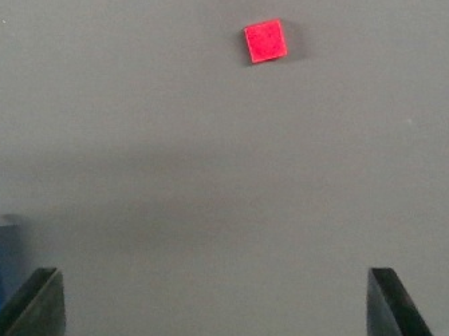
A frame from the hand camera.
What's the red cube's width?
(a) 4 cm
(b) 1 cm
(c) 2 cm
a
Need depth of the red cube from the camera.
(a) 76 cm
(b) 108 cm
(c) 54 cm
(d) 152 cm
c
